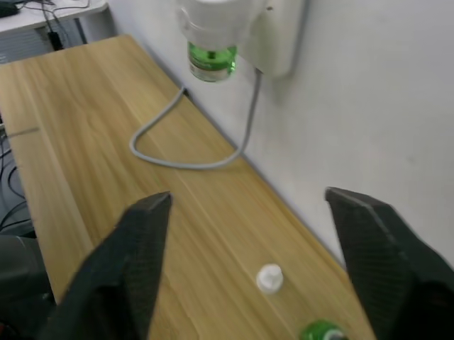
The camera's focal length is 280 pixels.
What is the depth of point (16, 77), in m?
0.54
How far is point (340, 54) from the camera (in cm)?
23.2
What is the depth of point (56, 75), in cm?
54.3
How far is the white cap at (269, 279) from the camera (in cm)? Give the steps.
Actual size ≈ 3.0 cm
Edge pixels: (269, 264), (269, 293)
Size in pixels = 293 - 264 = 29 px
Depth = focal length × actual size / size in pixels = 280 × 3.0 / 29 = 29.0 cm
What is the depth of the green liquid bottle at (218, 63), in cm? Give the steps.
Actual size ≈ 4.1 cm
Edge pixels: (189, 61), (235, 65)
Size in pixels = √((235 - 189)² + (65 - 61)²) = 46 px
Depth = focal length × actual size / size in pixels = 280 × 4.1 / 46 = 25.0 cm
